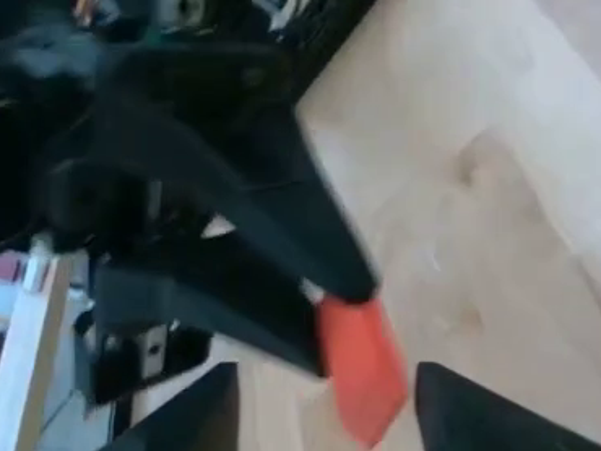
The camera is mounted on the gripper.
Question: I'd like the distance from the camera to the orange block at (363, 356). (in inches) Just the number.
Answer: 4.5

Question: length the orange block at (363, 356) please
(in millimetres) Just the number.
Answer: 30

